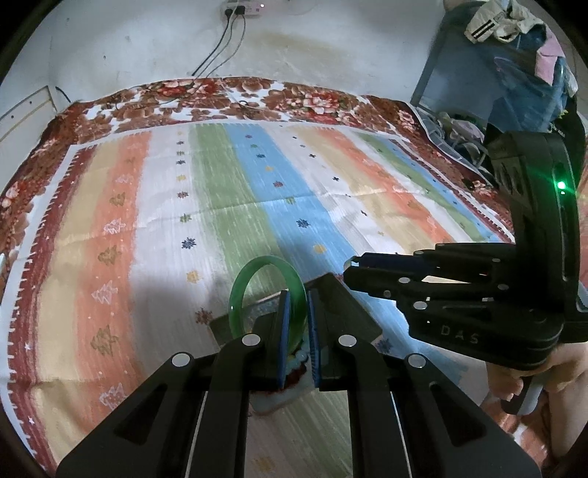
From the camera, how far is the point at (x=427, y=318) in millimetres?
Approx. 87 mm.
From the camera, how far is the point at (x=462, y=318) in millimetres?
Approx. 75 mm.
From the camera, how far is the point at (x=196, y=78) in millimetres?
Approx. 747 mm.
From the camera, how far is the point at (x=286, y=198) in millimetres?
Approx. 420 mm.
